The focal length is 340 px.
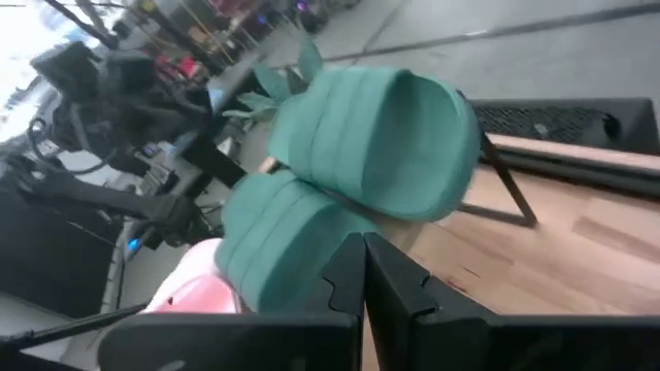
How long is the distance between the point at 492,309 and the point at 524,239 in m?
0.077

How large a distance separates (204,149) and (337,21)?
3890 mm

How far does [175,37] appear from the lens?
1387mm

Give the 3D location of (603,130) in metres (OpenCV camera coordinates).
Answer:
(0.511, -0.105, 0.622)

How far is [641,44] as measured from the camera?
1.338 metres

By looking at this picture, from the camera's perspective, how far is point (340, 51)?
361.6cm

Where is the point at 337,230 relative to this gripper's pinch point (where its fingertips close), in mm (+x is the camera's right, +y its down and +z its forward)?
(-5, 12, 124)

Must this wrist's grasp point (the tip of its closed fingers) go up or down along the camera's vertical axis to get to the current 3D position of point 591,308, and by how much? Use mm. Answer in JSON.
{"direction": "down", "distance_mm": 78}

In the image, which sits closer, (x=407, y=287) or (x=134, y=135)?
(x=407, y=287)

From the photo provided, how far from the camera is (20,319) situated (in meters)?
2.827

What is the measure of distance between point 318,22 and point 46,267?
428.2 cm

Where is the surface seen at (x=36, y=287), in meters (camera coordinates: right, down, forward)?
(-2.686, 0.919, 3.048)

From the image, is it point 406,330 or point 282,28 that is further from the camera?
point 282,28

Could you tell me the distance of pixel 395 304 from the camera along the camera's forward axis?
70 millimetres

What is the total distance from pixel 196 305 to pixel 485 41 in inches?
90.05

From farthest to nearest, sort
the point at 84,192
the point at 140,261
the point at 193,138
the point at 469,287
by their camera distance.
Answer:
the point at 140,261, the point at 193,138, the point at 84,192, the point at 469,287

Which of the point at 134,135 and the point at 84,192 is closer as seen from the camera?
the point at 134,135

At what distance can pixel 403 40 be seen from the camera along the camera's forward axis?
2.799m

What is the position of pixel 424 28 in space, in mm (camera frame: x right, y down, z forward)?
(755, -1270, 2683)

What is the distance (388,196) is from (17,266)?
13.369ft

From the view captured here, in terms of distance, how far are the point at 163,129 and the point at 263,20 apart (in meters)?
5.101

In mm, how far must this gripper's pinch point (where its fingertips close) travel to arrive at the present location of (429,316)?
53

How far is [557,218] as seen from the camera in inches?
12.60

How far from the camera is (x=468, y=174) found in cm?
19.1

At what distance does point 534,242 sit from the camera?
12.62 inches

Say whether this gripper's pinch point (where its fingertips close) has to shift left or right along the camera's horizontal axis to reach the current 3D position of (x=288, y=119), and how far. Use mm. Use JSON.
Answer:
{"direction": "left", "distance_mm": 58}

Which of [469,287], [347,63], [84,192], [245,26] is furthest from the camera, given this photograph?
[245,26]
